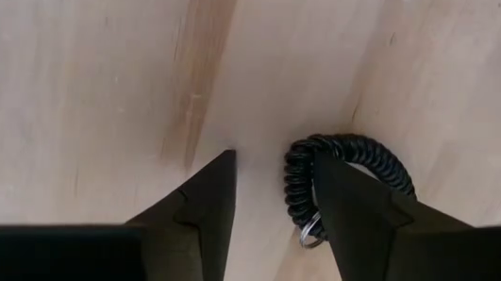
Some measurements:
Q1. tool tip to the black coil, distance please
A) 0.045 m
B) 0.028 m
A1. B

